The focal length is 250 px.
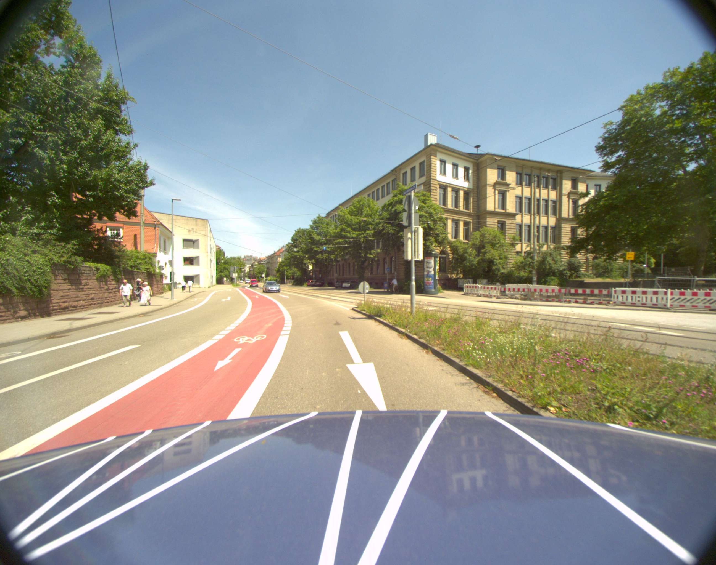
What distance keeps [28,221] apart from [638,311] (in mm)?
32415

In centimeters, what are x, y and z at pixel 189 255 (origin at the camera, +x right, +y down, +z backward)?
(-3282, -580, -4844)

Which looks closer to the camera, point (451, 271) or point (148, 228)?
point (148, 228)

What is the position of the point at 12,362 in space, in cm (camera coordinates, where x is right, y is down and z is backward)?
(-803, 178, -582)

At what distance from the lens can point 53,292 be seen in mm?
11204

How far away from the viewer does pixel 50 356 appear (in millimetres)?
6192

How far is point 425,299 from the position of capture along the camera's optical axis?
2191 cm

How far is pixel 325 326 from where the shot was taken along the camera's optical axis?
907 centimetres

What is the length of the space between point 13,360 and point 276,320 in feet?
21.8

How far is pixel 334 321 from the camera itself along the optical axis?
10.3 meters

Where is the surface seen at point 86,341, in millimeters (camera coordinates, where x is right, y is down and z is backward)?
(-8368, 1735, -7723)

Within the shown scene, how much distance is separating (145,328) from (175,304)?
10.1 metres

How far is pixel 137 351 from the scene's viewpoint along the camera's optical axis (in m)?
6.43

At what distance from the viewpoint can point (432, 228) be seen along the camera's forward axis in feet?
86.2

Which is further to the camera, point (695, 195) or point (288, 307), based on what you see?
point (695, 195)

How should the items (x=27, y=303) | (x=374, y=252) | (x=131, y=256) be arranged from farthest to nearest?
(x=374, y=252), (x=131, y=256), (x=27, y=303)

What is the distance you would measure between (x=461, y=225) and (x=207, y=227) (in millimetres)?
47908

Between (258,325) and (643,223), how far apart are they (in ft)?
129

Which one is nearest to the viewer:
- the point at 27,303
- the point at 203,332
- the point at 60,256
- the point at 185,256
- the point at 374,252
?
the point at 203,332

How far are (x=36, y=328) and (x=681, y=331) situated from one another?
21884 mm

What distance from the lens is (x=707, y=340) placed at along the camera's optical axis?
672cm

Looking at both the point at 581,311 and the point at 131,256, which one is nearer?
the point at 581,311

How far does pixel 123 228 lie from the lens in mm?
26897
